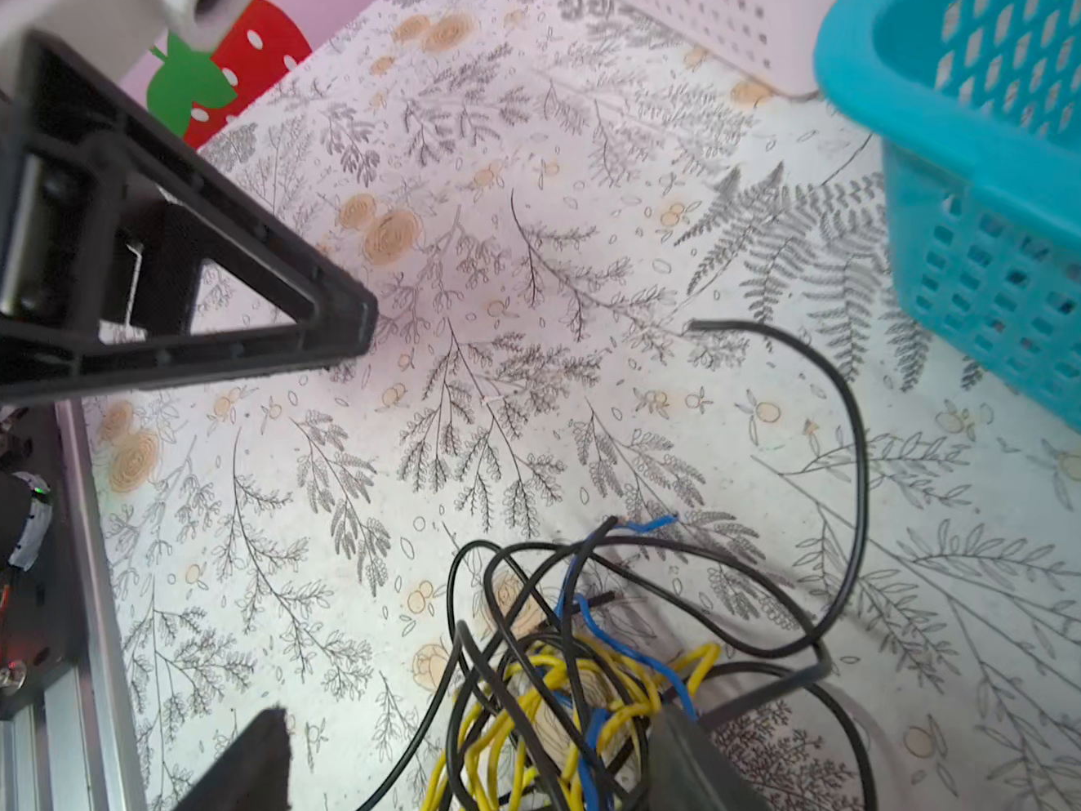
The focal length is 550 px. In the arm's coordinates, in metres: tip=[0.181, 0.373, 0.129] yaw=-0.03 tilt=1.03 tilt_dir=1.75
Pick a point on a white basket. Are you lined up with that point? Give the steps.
White basket: at (748, 3)
Where the gripper would land, going straight down: (543, 750)
Gap right in the image ≈ 0.114 m
Gap up in the image ≈ 0.265 m
Image right, in the arm's axes = (cos(yaw), sin(yaw)) = (cos(-0.03), sin(-0.03)) = (1.000, -0.030)
Image up, in the arm's axes = (-sin(yaw), cos(yaw)) = (0.030, 1.000)
Move = gap right * image right + gap up * image up = 0.114 * (1.000, -0.030) + 0.265 * (0.030, 1.000) = (0.122, 0.262) m
Target = tip + move = (0.181, 0.373) + (0.122, 0.262) = (0.303, 0.635) m
Length of the move = sqrt(0.122^2 + 0.262^2) = 0.289 m
Lined up (within 0.02 m)? 0.289 >= 0.02, so no
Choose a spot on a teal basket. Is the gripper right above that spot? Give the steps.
Teal basket: at (1052, 82)
Where the gripper would land, going straight down: (543, 750)
Gap right in the image ≈ 0.191 m
Gap up in the image ≈ 0.183 m
Image right, in the arm's axes = (cos(yaw), sin(yaw)) = (cos(-0.03), sin(-0.03)) = (1.000, -0.030)
Image up, in the arm's axes = (-sin(yaw), cos(yaw)) = (0.030, 1.000)
Move = gap right * image right + gap up * image up = 0.191 * (1.000, -0.030) + 0.183 * (0.030, 1.000) = (0.196, 0.177) m
Target = tip + move = (0.181, 0.373) + (0.196, 0.177) = (0.377, 0.550) m
Length of the move = sqrt(0.196^2 + 0.177^2) = 0.264 m
Lined up (within 0.02 m)? 0.264 >= 0.02, so no
